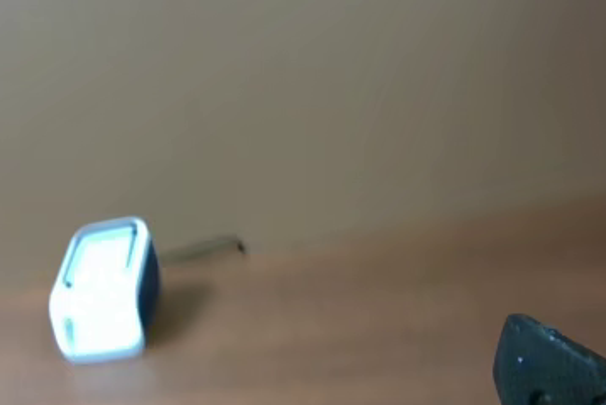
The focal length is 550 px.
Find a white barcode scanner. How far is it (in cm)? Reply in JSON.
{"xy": [104, 299], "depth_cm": 51.6}
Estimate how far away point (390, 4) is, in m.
0.57
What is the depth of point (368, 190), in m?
0.63
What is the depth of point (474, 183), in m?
0.61
